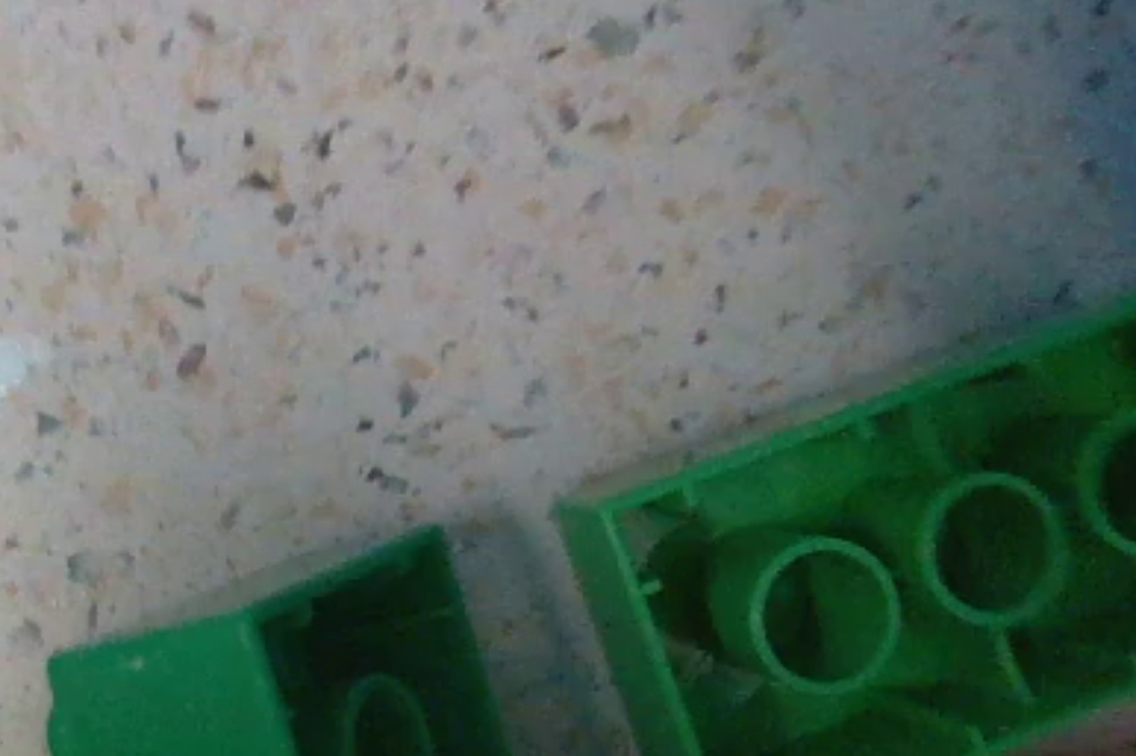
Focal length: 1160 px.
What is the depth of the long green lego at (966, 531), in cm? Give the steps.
Actual span ≈ 3.2 cm
Edge pixels: (913, 379), (1038, 734)
Apparent span = √((1038 - 913)² + (734 - 379)²) = 376 px
Depth = focal length × actual span / apparent span = 1160 × 3.2 / 376 = 9.9 cm
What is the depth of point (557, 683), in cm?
11.4
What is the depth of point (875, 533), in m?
0.10
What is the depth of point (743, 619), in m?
0.10
